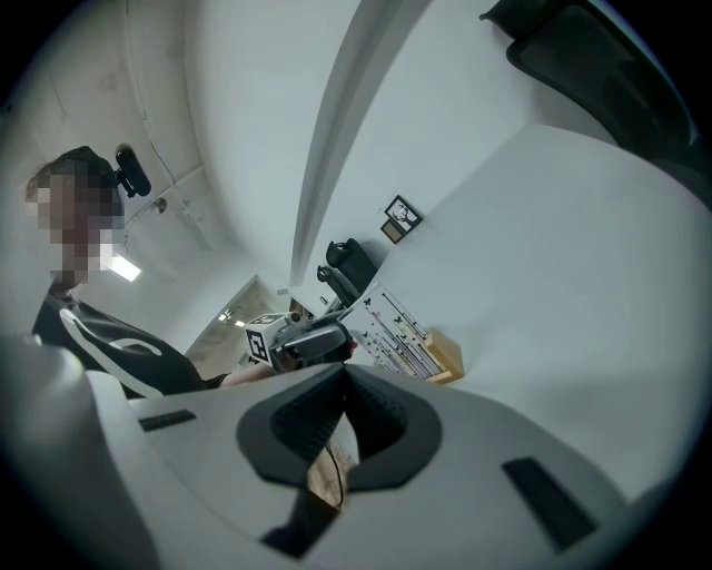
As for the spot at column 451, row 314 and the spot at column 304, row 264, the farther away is the spot at column 304, row 264.
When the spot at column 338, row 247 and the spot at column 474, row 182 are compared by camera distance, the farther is the spot at column 338, row 247.
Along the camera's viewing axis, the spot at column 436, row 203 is 0.743 m out.
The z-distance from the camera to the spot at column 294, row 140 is 0.707 m.
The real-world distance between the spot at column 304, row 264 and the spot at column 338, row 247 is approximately 0.978 m.
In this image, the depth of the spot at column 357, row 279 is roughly 1.407 m.
